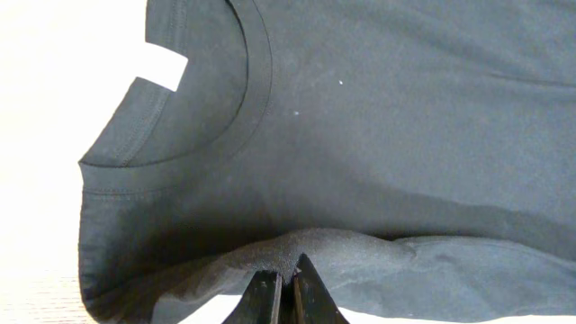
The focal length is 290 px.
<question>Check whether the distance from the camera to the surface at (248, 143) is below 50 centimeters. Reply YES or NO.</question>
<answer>YES</answer>
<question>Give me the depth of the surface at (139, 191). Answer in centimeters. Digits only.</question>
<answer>22.0</answer>
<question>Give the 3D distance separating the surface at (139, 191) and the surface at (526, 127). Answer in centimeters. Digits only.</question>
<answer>38.6</answer>
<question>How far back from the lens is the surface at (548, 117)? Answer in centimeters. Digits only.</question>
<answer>32.0</answer>
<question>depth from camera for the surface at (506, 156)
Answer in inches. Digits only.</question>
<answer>12.0</answer>
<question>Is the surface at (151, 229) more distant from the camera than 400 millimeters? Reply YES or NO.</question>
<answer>NO</answer>
